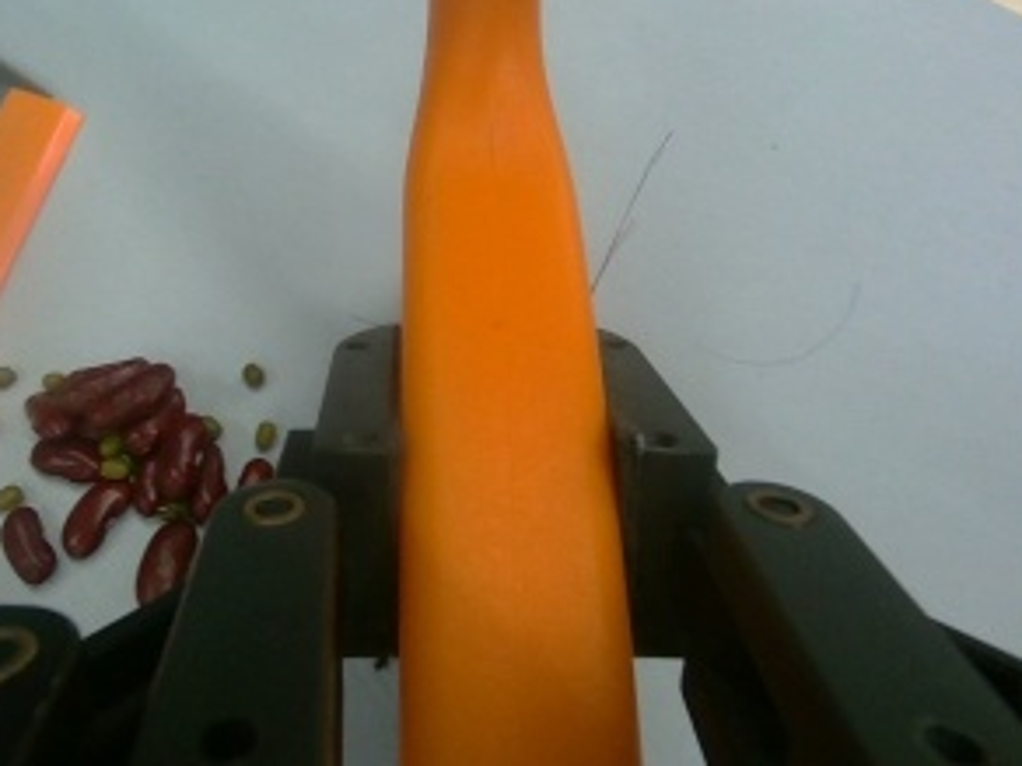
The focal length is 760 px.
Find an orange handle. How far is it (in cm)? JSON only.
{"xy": [519, 669], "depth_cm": 7.0}
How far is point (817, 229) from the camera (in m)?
0.184
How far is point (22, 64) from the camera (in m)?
0.195
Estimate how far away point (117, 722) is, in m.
0.062
